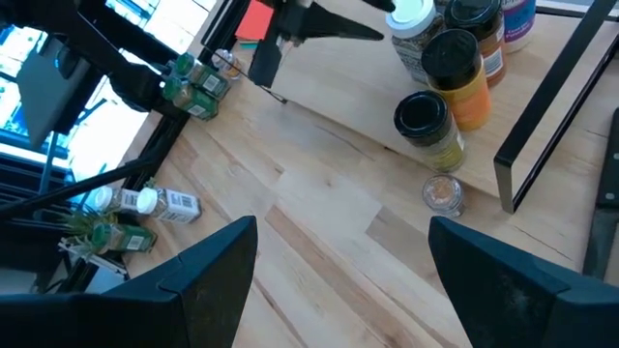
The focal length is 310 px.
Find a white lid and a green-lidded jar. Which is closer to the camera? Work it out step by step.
White lid: at (411, 18), depth ~ 29.0 cm
Green-lidded jar: at (191, 101), depth ~ 62.7 cm
Compare the depths: 29.0 < 62.7
Closer to the camera: white lid
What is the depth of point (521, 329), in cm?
6.5
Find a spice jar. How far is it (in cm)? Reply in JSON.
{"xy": [452, 64], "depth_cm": 25.2}
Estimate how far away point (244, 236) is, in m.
0.090
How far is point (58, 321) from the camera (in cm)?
3.5
